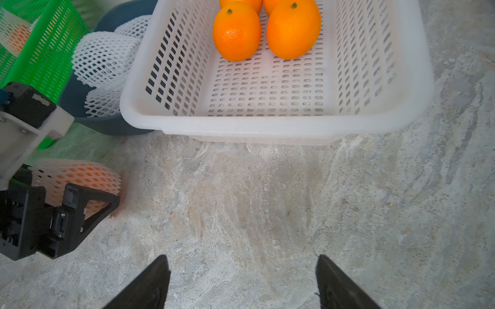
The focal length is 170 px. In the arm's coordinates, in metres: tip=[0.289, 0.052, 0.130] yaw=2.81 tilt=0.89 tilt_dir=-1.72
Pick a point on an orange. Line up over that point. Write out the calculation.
Orange: pixel (294, 22)
Where the gripper would land: (263, 253)
Offset right in the picture ≈ 0.060 m
Offset up in the picture ≈ 0.263 m
Picture right, in the arm's axes = (cos(yaw), sin(yaw)) = (cos(2.81), sin(2.81)) = (-0.946, 0.326)
Picture up, in the arm's axes = (-sin(yaw), cos(yaw)) = (-0.326, -0.946)
Move = offset right × picture right + offset up × picture up = 0.060 × (-0.946, 0.326) + 0.263 × (-0.326, -0.946) = (-0.142, -0.229) m
Goal = tip + move = (0.289, 0.052) + (-0.142, -0.229) = (0.147, -0.177) m
Distance to move = √((-0.142)² + (-0.229)²) = 0.269 m
Already lined up (within 0.02 m)? 0.269 ≥ 0.02, so no
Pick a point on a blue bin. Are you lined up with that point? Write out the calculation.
Blue bin: pixel (112, 125)
Where the gripper would land: (263, 253)
Offset right in the picture ≈ -0.215 m
Offset up in the picture ≈ 0.162 m
Picture right, in the arm's axes = (cos(yaw), sin(yaw)) = (cos(2.81), sin(2.81)) = (-0.946, 0.326)
Picture up, in the arm's axes = (-sin(yaw), cos(yaw)) = (-0.326, -0.946)
Move = offset right × picture right + offset up × picture up = -0.215 × (-0.946, 0.326) + 0.162 × (-0.326, -0.946) = (0.151, -0.223) m
Goal = tip + move = (0.289, 0.052) + (0.151, -0.223) = (0.440, -0.171) m
Distance to move = √(0.151² + (-0.223)²) = 0.269 m
Lined up (within 0.02 m)? 0.269 ≥ 0.02, so no
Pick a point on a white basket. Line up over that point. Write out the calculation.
White basket: pixel (360, 82)
Where the gripper would land: (263, 253)
Offset right in the picture ≈ 0.116 m
Offset up in the picture ≈ 0.160 m
Picture right, in the arm's axes = (cos(yaw), sin(yaw)) = (cos(2.81), sin(2.81)) = (-0.946, 0.326)
Picture up, in the arm's axes = (-sin(yaw), cos(yaw)) = (-0.326, -0.946)
Move = offset right × picture right + offset up × picture up = 0.116 × (-0.946, 0.326) + 0.160 × (-0.326, -0.946) = (-0.162, -0.114) m
Goal = tip + move = (0.289, 0.052) + (-0.162, -0.114) = (0.127, -0.062) m
Distance to move = √((-0.162)² + (-0.114)²) = 0.198 m
Already lined up (within 0.02 m)? 0.198 ≥ 0.02, so no
